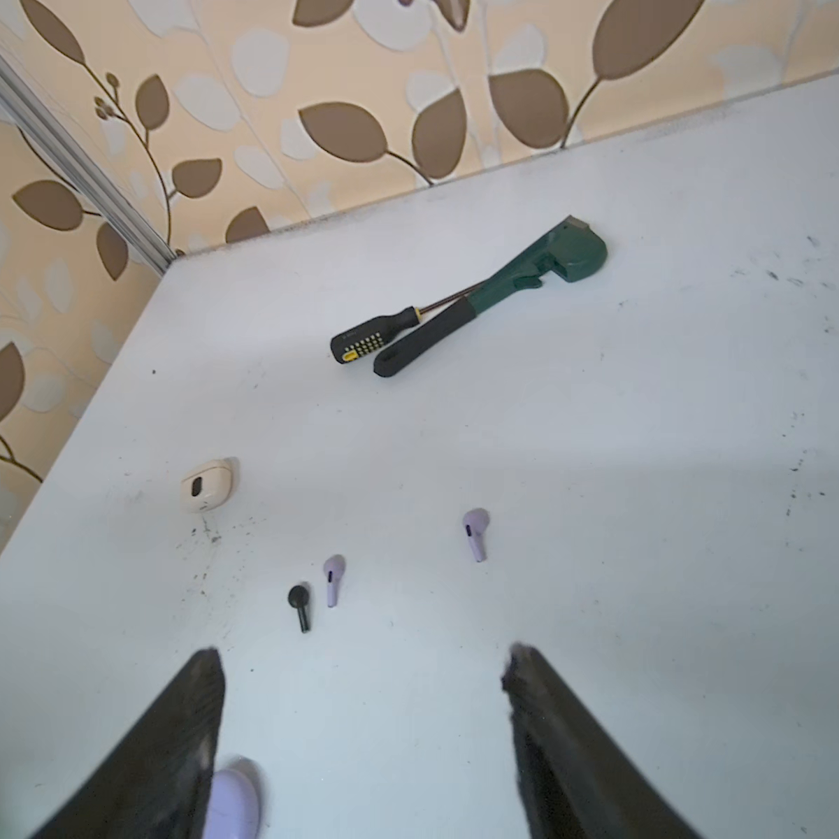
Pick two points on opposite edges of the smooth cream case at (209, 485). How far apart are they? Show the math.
True size: about 5.3 cm
Edge pixels: (182, 494), (234, 478)
Size in the image = sqrt((234 - 182)^2 + (494 - 478)^2) = 54 px
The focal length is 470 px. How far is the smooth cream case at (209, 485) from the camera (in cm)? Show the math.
Distance = focal length * true size / size in the image = 470 * 5.3 / 54 = 46.1 cm
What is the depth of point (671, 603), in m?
0.27
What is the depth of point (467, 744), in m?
0.27
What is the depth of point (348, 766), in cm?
29.3
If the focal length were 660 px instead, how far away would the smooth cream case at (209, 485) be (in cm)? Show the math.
Distance = focal length * true size / size in the image = 660 * 5.3 / 54 = 64.8 cm
